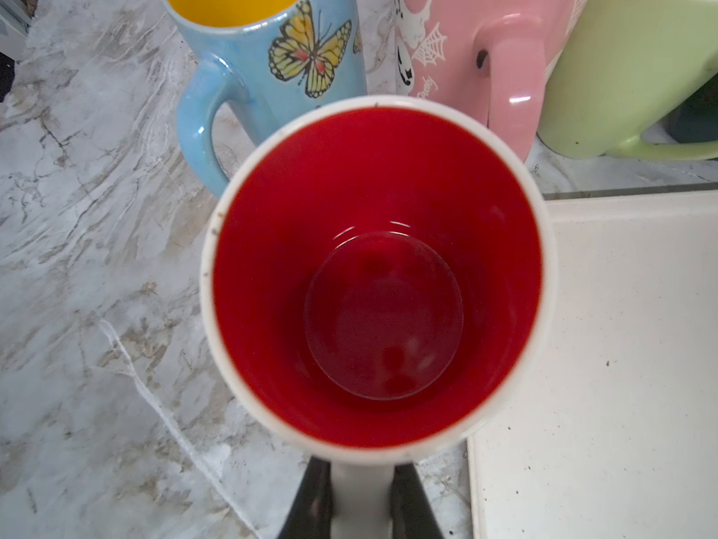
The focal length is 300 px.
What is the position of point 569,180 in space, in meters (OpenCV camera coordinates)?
(0.147, -0.057, 0.209)

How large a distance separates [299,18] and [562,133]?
0.551ft

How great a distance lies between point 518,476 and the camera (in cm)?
16.3

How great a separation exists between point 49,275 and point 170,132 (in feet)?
0.48

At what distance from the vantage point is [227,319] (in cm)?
7.7

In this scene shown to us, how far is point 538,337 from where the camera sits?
0.06 metres

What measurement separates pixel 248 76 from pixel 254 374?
4.92 inches

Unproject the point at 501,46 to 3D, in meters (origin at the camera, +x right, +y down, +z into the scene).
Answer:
(0.052, -0.076, 0.112)

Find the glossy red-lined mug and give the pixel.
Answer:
[378,280]

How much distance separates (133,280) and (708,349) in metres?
0.38

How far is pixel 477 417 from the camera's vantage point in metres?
0.06

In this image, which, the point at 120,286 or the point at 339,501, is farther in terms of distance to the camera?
the point at 120,286

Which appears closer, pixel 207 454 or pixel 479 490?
pixel 479 490

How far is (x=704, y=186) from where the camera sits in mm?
195

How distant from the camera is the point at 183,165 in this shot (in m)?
0.26

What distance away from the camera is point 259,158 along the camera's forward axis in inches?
3.34

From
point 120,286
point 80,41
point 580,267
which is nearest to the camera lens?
point 580,267

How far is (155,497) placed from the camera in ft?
0.63
